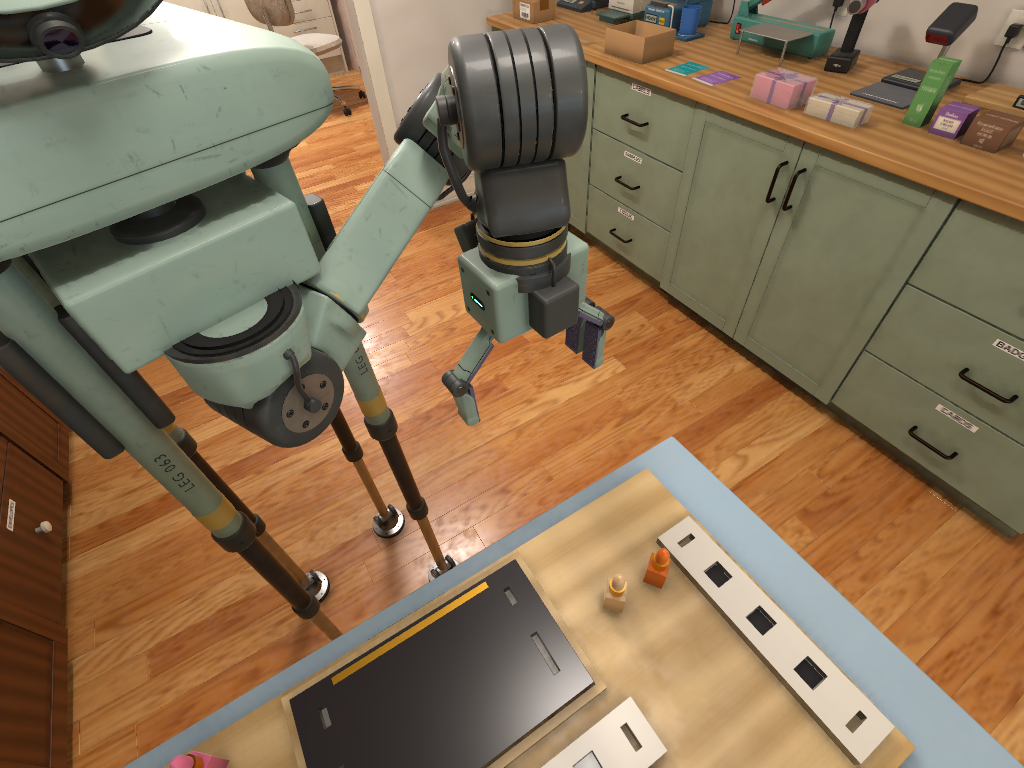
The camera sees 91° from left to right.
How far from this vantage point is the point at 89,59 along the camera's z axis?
0.377 meters

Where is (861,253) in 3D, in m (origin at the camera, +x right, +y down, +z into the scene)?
(0.955, -0.357, 1.367)

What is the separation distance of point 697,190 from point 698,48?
0.575 m

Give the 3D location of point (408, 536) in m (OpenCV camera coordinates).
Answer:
(-0.315, 0.464, 1.521)

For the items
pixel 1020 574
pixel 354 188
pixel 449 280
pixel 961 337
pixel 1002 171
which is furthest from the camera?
pixel 354 188

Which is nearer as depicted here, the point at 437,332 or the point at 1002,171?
the point at 1002,171

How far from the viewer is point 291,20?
3435 millimetres

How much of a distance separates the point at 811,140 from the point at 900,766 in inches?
55.36

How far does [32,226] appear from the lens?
1.161ft

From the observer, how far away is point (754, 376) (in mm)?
1881

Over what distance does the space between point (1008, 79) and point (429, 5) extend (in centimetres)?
214.6

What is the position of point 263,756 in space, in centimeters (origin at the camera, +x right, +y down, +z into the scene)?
(-22.4, 33.6, 45.2)

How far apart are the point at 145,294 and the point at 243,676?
126.0 centimetres

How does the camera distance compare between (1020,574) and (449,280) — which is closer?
(1020,574)

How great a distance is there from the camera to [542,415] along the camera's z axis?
5.937 feet

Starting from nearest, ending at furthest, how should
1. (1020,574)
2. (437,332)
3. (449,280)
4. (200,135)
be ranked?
(200,135) → (1020,574) → (437,332) → (449,280)

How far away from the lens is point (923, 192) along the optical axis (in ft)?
3.875

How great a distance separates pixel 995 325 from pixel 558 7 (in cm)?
227.0

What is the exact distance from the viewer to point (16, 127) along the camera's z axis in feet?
1.067

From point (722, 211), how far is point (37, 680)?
89.44 inches

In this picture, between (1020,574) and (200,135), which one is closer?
(200,135)

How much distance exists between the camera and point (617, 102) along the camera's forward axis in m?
1.904

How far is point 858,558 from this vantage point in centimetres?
140.3
